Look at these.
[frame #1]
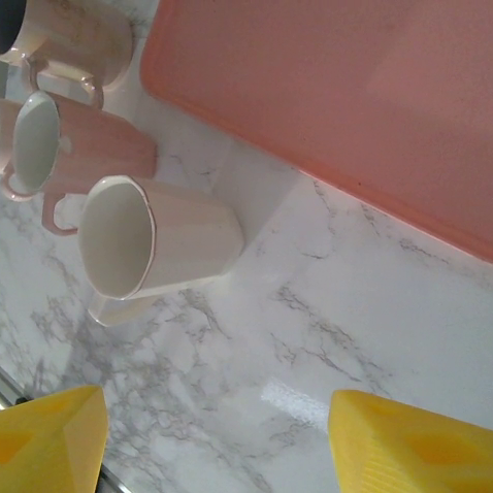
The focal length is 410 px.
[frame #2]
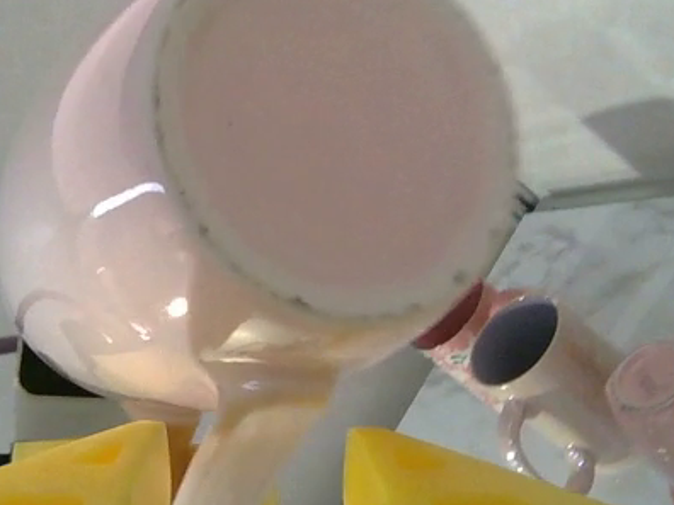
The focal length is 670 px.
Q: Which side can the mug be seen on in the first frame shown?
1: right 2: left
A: 2
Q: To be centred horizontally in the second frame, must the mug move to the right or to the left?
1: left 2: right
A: 1
